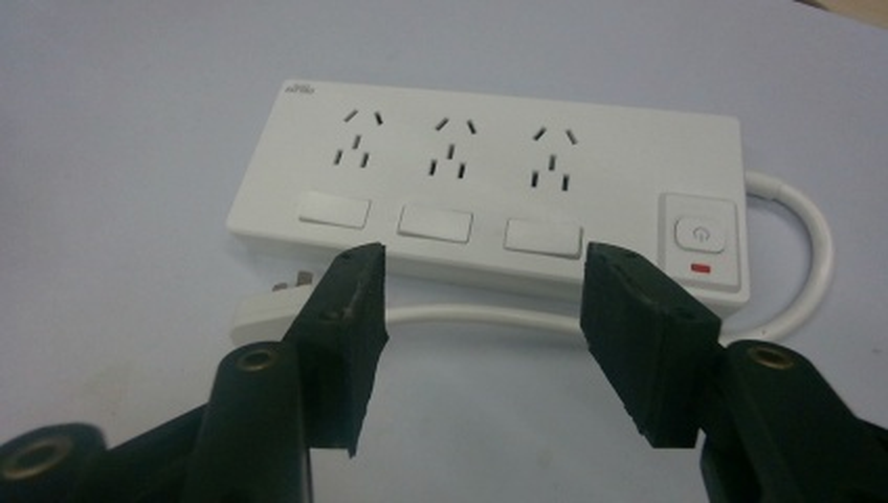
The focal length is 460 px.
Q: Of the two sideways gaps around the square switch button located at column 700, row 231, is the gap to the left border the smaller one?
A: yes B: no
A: B
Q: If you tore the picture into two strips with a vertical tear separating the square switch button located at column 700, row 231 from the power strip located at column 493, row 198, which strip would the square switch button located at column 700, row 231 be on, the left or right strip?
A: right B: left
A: A
